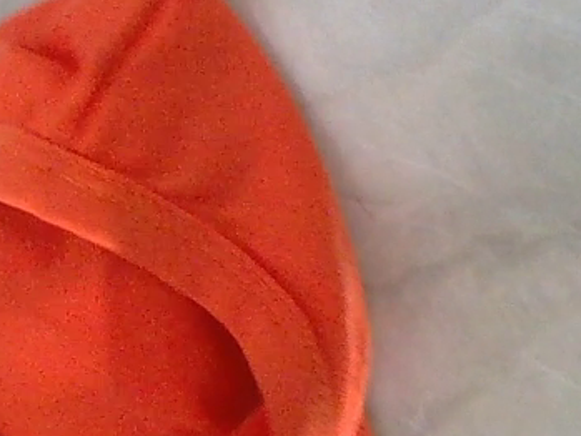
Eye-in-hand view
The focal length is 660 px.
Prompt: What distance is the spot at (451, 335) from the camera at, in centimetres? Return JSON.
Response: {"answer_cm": 13.6}

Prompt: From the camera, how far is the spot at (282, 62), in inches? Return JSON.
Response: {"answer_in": 5.4}

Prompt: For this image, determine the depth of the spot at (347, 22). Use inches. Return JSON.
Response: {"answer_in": 5.2}

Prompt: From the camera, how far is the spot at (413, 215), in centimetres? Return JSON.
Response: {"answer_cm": 13.4}

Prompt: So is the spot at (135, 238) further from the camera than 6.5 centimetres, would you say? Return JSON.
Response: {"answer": true}

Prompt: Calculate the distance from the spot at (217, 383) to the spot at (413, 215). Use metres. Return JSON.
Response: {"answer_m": 0.053}

